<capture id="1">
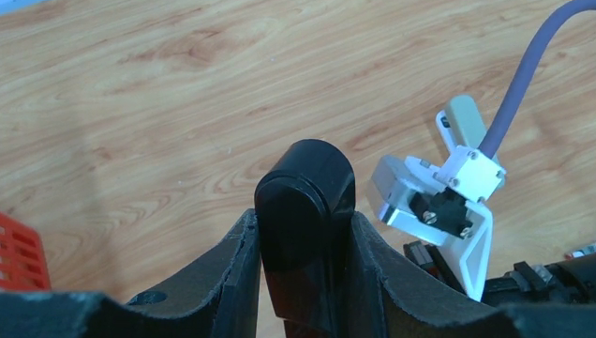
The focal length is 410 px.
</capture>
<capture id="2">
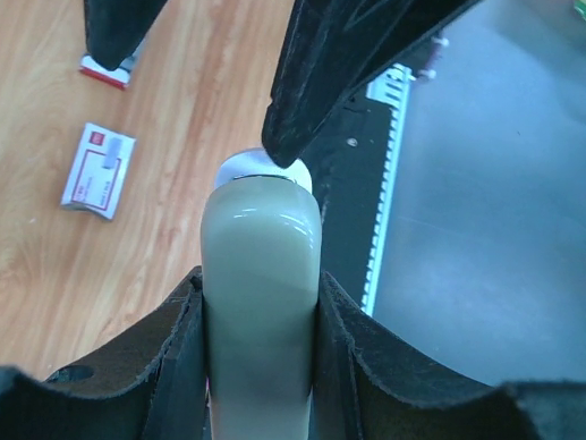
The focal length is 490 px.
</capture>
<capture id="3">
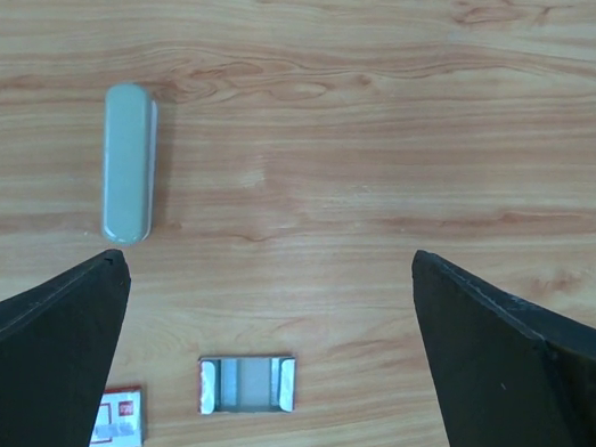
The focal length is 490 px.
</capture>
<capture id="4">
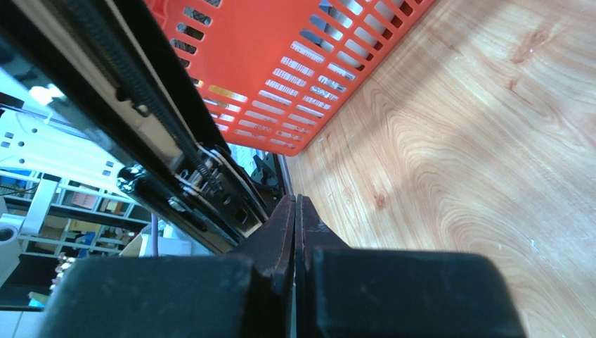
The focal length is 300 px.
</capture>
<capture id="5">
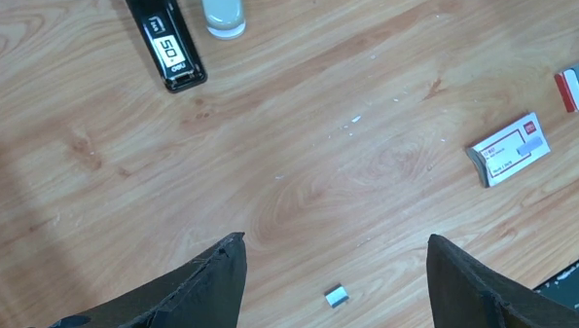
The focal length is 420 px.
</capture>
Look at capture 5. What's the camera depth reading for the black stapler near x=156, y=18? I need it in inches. Approximately 11.8 in.
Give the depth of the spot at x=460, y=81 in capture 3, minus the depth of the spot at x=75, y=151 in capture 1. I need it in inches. -2.8 in.
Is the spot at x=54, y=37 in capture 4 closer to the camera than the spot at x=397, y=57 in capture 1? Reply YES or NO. YES.
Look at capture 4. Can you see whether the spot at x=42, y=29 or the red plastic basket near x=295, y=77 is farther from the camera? The red plastic basket near x=295, y=77.
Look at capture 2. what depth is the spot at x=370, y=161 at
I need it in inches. Approximately 18.4 in.
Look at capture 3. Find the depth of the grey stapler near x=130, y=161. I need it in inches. Approximately 12.1 in.
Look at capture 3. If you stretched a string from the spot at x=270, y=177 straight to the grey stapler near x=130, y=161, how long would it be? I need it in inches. Approximately 4.2 in.
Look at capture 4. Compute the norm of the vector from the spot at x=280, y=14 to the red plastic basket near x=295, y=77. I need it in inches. Approximately 2.7 in.
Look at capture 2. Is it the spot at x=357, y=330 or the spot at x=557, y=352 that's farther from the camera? The spot at x=557, y=352.
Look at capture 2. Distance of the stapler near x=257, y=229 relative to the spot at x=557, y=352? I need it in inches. Approximately 20.7 in.
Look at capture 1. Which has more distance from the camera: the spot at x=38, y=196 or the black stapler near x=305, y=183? The spot at x=38, y=196.
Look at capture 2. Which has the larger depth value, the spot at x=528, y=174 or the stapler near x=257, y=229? The spot at x=528, y=174.
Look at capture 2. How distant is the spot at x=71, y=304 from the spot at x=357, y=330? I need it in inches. Approximately 12.3 in.
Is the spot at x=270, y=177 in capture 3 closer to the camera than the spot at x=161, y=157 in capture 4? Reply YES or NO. NO.
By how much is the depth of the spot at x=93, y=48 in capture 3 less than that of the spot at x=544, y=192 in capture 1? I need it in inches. 3.3 in.
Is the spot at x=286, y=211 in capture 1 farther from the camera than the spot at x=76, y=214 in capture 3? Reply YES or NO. NO.
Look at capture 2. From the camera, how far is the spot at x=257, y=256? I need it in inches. Approximately 4.2 in.
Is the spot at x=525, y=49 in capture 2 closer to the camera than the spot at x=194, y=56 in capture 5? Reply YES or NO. NO.
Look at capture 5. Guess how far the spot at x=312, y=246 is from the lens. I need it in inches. Approximately 13.5 in.
